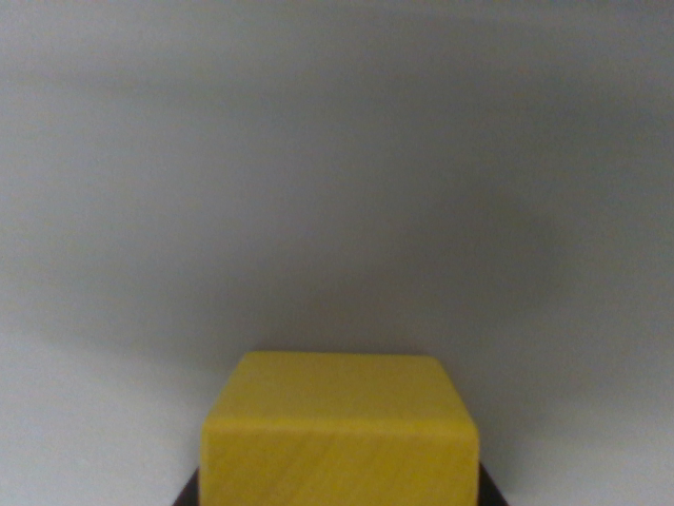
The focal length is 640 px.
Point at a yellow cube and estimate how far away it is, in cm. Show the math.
Pixel: (308, 429)
Opposite edges: (203, 429), (475, 429)
Apparent span = 475 − 203 = 272 px
Real span ≈ 4.2 cm
Depth = focal length × real span / apparent span = 640 × 4.2 / 272 = 9.9 cm
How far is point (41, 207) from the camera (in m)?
0.14
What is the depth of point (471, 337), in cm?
13.9
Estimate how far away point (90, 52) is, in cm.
13.2
